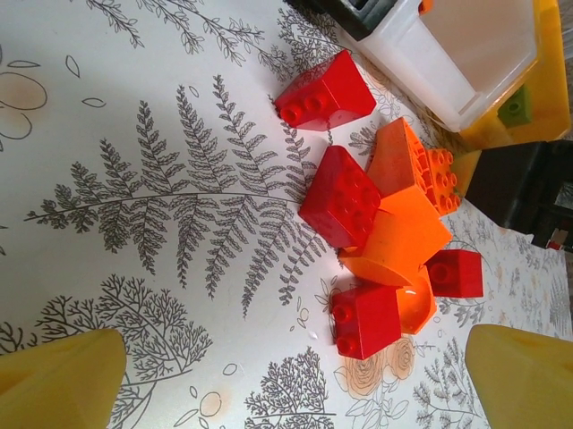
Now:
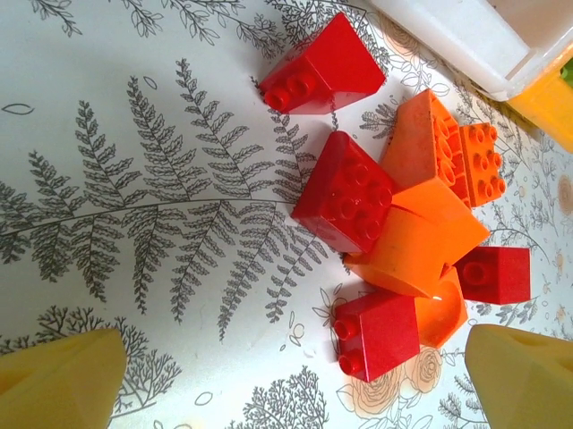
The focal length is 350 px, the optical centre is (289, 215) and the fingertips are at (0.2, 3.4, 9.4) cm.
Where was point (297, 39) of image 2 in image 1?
[302, 68]
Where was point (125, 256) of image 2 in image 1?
[171, 235]
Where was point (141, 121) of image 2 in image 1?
[186, 123]
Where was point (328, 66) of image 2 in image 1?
[337, 89]
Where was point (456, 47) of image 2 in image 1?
[423, 85]
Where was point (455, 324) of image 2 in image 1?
[425, 318]
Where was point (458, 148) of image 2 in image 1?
[426, 166]
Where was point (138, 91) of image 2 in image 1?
[184, 97]
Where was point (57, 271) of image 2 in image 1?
[118, 243]
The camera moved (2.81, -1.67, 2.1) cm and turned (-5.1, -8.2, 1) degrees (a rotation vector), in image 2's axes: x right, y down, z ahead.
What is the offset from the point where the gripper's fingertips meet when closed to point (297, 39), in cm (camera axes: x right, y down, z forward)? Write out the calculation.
In image 1: (302, 68)
Lens distortion: small
Corrected for the turn = (302, 68) rotated by (5.1, 8.2, -1) degrees = (351, 26)
Parallax in x = 351 - 297 = 54 px
Pixels from centre = 351 - 289 = 62 px
Depth = (focal length · move right - pixels from centre · move ahead) / parallax = (350 · 2.81 - 62 · 2.1) / 54 = (983.5 - 130.2) / 54 = 853.3 / 54 = 15.8 cm
Right of the camera = (x - centre x) · depth / focal length = (297 - 289) · 15.8 / 350 = 0.4 cm
Down from the camera = (y - centre y) · depth / focal length = (39 - 215) · 15.8 / 350 = -7.9 cm
Offset = (right, down, depth) - fingertips = (0.4, -7.9, 15.8) - (0.2, 3.4, 9.4) = (0.2, -11.3, 6.4) cm
Is that point where the fingertips would close? no
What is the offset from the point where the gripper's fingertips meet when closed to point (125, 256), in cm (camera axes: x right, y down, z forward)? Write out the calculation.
In image 1: (171, 235)
Lens distortion: small
Corrected for the turn = (171, 235) rotated by (5.1, 8.2, -1) degrees = (225, 205)
Parallax in x = 225 - 125 = 100 px
Pixels from centre = 225 - 289 = -64 px
Depth = (focal length · move right - pixels from centre · move ahead) / parallax = (350 · 2.81 - (-64) · 2.1) / 100 = (983.5 - (-134.4)) / 100 = 1117.9 / 100 = 11.2 cm
Right of the camera = (x - centre x) · depth / focal length = (125 - 289) · 11.2 / 350 = -5.2 cm
Down from the camera = (y - centre y) · depth / focal length = (256 - 215) · 11.2 / 350 = 1.3 cm
Offset = (right, down, depth) - fingertips = (-5.2, 1.3, 11.2) - (0.2, 3.4, 9.4) = (-5.4, -2.1, 1.8) cm
Is that point where the fingertips would close? no
